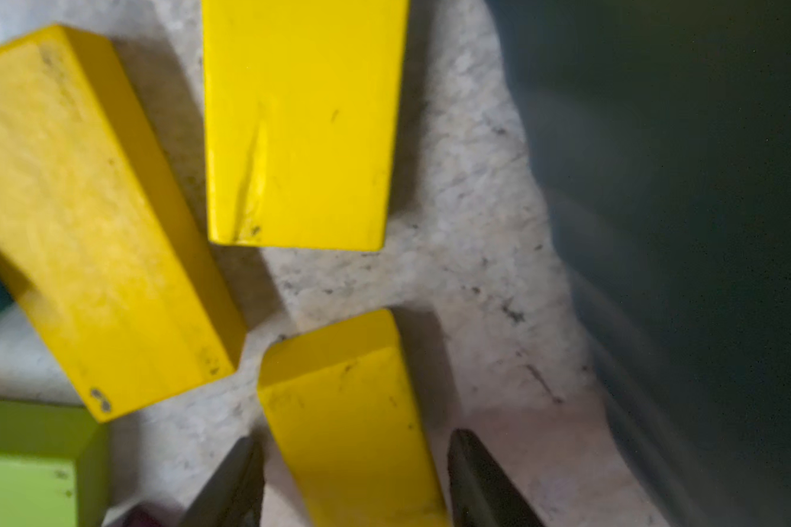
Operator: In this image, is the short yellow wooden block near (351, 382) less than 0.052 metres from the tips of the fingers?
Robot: yes
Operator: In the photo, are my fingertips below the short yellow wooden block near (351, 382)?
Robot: yes
